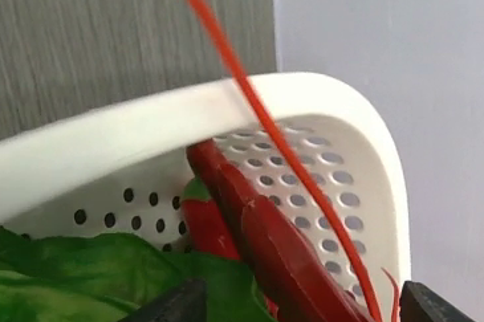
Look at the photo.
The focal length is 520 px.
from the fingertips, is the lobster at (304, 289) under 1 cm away No.
